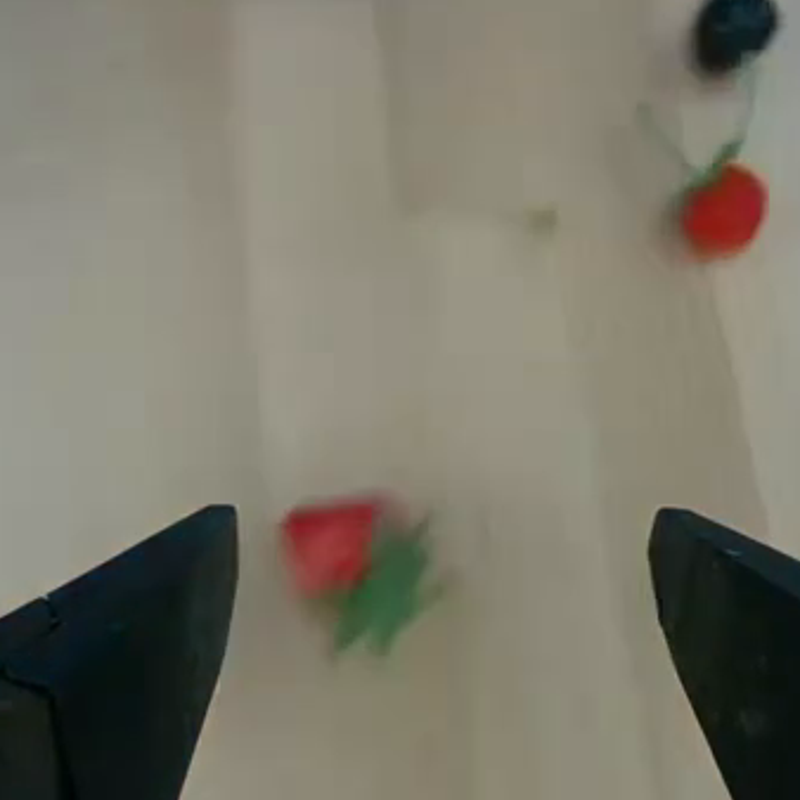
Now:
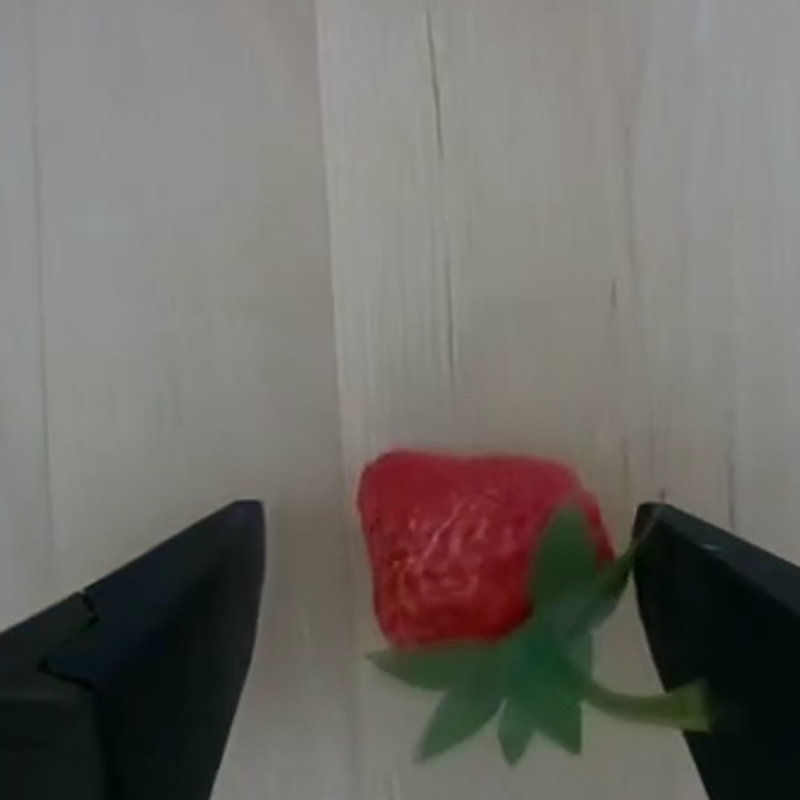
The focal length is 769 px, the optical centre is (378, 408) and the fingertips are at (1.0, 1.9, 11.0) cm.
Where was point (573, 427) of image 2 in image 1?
[414, 482]
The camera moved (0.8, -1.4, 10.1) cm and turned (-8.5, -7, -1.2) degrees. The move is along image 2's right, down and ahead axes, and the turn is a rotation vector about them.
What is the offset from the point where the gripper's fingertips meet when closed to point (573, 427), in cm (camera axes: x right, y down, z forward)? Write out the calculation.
Match in image 1: (414, 482)
Lens distortion: small
Corrected for the turn = (414, 482) rotated by (8.5, 7, 1.2) degrees = (509, 369)
Shift in x = 509 − 573 = -64 px
Pixels from centre = 509 − 378 = 131 px
Depth = (focal length × move right − pixels from centre × move ahead) / shift = (769 × 0.8 − 131 × 10.1) / (-64) = (615.2 − 1323.1) / (-64) = -707.9 / (-64) = 11.1 cm
Right of the camera = (x − centre x) × depth / focal length = (573 − 378) × 11.1 / 769 = 2.8 cm
Down from the camera = (y − centre y) × depth / focal length = (427 − 408) × 11.1 / 769 = 0.3 cm
Offset = (right, down, depth) − fingertips = (2.8, 0.3, 11.1) − (1.0, 1.9, 11.0) = (1.8, -1.6, 0.1) cm
Between the fingers? maybe
